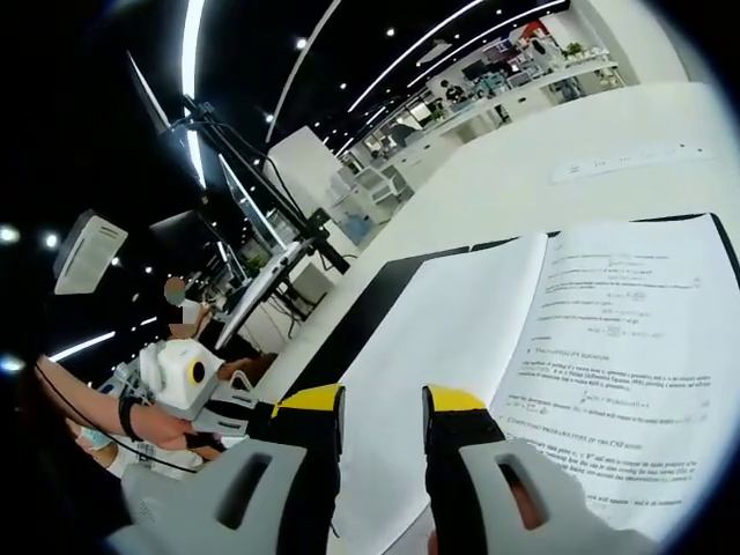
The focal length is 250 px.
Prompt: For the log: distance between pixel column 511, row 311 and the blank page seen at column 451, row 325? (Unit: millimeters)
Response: It comes to 58 millimeters.

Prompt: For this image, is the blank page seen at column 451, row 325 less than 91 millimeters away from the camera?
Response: No

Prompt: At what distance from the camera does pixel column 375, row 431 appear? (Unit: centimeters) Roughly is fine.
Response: 17 centimeters from the camera.

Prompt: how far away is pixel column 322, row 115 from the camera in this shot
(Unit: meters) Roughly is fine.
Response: 4.17 meters.

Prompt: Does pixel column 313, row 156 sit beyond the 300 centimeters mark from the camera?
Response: Yes

